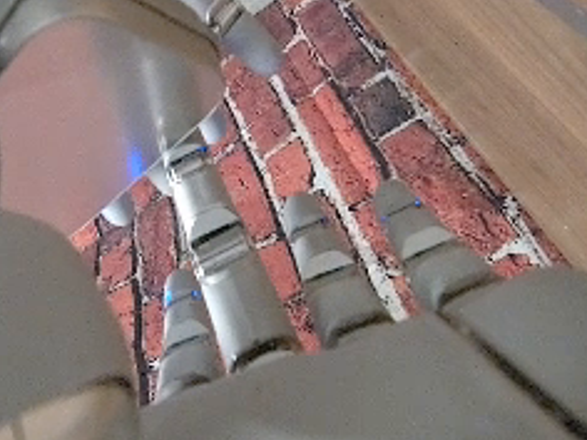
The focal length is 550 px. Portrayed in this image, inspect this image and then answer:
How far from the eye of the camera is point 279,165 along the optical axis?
0.723 m

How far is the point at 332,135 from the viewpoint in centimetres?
71.2

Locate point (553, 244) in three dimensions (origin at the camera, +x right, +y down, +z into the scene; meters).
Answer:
(0.219, 0.020, 0.535)

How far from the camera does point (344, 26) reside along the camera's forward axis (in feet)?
2.622

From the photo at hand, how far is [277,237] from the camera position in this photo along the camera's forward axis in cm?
66.5

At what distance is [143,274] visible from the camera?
2.282 ft

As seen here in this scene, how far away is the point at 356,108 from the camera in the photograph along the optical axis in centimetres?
71.7

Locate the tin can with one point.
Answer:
(95,108)

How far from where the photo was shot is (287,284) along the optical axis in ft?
2.033

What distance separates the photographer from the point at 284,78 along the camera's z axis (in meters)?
0.799

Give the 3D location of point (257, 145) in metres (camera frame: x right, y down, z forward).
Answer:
(-0.055, -0.093, 0.757)
